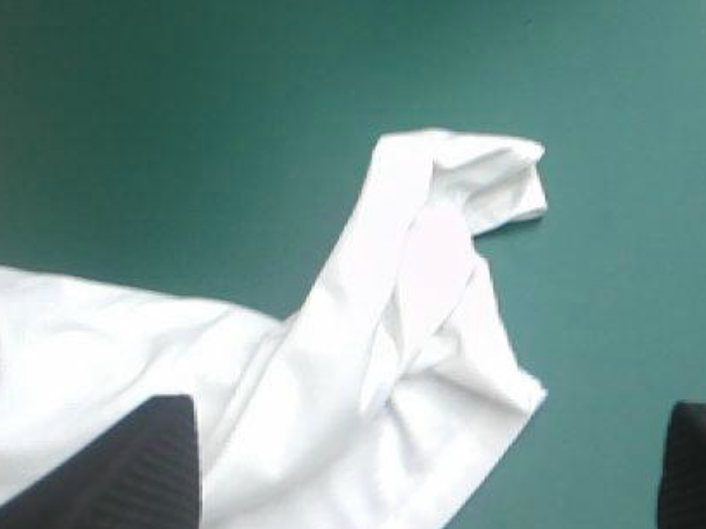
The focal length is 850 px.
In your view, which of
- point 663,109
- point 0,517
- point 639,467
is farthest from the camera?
point 663,109

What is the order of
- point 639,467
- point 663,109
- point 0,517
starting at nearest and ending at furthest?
point 0,517, point 639,467, point 663,109

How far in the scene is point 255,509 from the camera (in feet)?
1.252

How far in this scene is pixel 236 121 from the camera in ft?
1.555

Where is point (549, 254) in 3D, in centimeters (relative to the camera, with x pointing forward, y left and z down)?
(43.7, -10.2, -0.5)

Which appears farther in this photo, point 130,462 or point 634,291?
point 634,291

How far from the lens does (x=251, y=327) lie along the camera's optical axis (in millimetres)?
426

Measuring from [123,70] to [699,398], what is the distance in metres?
0.353

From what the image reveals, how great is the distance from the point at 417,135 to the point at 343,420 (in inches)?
6.29

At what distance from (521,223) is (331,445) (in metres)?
0.152

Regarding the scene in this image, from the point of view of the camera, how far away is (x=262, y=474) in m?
0.386

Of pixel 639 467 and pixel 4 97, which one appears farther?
pixel 4 97

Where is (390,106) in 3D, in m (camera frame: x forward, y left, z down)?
(0.475, -0.021, -0.089)

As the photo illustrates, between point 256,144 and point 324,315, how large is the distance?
107 mm

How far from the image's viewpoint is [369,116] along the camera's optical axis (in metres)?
0.473

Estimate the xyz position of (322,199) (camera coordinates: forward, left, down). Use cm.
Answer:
(45.4, 1.6, -3.4)

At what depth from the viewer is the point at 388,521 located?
387 millimetres

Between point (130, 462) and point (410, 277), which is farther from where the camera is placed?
point (410, 277)

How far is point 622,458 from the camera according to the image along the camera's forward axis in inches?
15.57

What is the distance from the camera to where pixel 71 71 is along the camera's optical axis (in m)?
0.489

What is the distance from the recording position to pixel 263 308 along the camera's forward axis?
43.2 centimetres

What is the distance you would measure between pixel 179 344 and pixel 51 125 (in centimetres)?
14.8

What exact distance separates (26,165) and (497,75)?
26.0 cm
